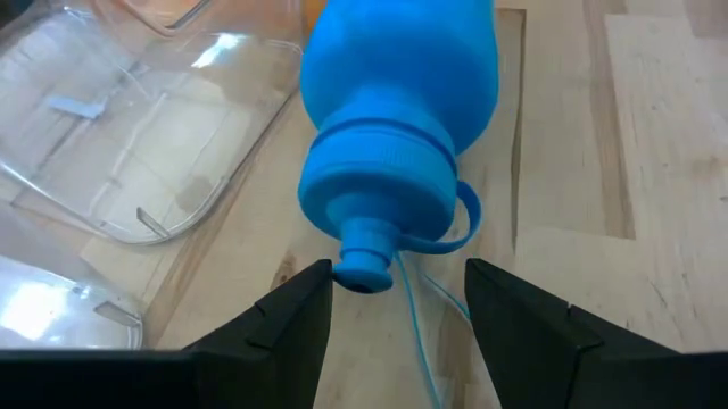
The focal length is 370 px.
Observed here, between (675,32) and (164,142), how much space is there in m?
0.287

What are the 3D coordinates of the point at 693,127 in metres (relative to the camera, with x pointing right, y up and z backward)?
(0.150, 0.037, -0.168)

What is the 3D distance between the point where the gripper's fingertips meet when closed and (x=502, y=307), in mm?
34

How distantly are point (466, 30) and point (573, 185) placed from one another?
0.087 m

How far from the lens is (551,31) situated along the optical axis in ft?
0.709

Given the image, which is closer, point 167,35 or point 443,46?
point 443,46

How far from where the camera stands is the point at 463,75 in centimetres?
10.8

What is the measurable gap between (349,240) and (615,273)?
104 mm

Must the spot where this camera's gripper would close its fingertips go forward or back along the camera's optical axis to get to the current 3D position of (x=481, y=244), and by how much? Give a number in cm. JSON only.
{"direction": "forward", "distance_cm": 3.4}

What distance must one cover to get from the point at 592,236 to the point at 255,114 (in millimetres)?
168

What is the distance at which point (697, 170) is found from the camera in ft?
0.507

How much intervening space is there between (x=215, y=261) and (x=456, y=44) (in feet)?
0.392

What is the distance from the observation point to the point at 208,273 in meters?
0.147

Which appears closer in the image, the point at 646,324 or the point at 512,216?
the point at 646,324

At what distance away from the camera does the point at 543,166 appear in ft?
0.532

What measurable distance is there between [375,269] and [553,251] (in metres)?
0.084

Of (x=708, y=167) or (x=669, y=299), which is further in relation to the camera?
(x=708, y=167)

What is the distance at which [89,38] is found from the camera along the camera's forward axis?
0.253m

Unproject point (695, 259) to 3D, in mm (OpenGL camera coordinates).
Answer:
(120, -19, -134)

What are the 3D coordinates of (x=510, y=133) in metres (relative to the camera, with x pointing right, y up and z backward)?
(0.068, 0.035, -0.174)

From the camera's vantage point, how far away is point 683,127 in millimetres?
168

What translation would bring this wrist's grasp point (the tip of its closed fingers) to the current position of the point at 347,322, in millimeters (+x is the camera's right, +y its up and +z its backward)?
(-17, -22, -22)

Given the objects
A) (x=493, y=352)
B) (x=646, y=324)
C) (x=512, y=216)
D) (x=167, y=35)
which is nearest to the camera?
(x=493, y=352)

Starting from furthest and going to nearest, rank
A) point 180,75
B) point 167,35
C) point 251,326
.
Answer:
point 167,35, point 180,75, point 251,326

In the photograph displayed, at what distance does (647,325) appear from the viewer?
0.402 ft

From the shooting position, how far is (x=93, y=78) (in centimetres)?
22.6

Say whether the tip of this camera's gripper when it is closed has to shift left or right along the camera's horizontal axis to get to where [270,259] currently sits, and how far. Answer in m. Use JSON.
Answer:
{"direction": "left", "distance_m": 0.049}
